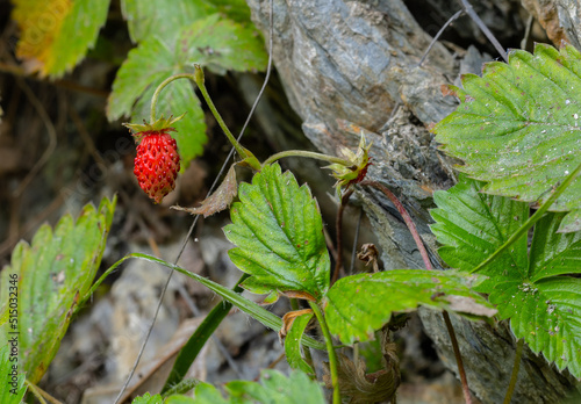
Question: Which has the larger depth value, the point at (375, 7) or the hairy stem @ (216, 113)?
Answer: The point at (375, 7) sits farther back.

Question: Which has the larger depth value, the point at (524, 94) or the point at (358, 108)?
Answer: The point at (358, 108) sits farther back.

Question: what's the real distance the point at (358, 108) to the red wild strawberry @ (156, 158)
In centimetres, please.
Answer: About 4.7 centimeters apart.

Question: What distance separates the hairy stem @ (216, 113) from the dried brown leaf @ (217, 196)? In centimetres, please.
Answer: Roughly 1.6 centimeters.

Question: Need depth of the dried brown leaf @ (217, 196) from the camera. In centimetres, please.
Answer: Roughly 14.2 centimeters from the viewpoint.

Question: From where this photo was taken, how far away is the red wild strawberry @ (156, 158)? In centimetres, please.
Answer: I'd estimate 14.1 centimeters.

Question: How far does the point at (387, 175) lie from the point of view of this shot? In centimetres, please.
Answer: It's about 14.8 centimeters away.

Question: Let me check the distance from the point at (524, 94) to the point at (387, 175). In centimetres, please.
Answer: Approximately 2.9 centimeters.

